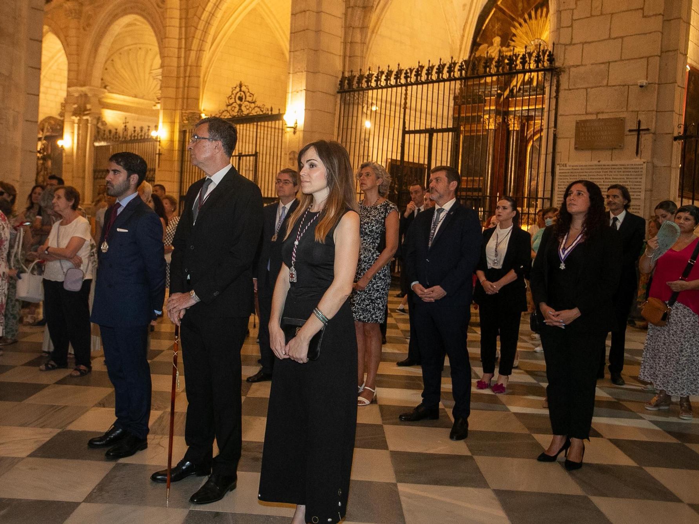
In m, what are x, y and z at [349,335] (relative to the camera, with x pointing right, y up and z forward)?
(0.00, -0.27, 2.44)

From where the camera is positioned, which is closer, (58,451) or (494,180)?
(58,451)

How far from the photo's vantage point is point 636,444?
4007mm

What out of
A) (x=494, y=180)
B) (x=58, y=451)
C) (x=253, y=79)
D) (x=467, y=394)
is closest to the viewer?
(x=58, y=451)

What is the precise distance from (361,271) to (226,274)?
67.5 inches

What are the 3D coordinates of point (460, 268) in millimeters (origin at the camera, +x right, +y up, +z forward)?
(670, -38, 3995)

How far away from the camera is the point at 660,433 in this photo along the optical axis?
4269mm

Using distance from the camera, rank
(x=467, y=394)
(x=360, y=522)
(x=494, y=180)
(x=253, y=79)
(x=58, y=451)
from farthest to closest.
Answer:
(x=253, y=79) > (x=494, y=180) > (x=467, y=394) > (x=58, y=451) > (x=360, y=522)

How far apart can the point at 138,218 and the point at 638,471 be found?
2.99 m

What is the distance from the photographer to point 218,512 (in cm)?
279

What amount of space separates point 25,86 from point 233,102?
10047mm

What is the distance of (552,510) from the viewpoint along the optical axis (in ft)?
9.75

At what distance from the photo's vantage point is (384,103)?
48.1ft

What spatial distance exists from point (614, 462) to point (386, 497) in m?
1.45

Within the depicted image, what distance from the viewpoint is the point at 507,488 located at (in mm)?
3216

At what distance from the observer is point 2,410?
13.2ft

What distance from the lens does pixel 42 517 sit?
2635mm

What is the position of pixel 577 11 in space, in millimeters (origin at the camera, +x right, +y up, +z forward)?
(3212, 3540, 9294)

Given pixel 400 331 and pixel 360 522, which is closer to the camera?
pixel 360 522

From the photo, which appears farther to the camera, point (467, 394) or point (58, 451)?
point (467, 394)

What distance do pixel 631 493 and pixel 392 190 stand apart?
981 centimetres

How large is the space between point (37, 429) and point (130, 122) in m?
20.5

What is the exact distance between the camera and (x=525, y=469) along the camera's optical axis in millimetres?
3494
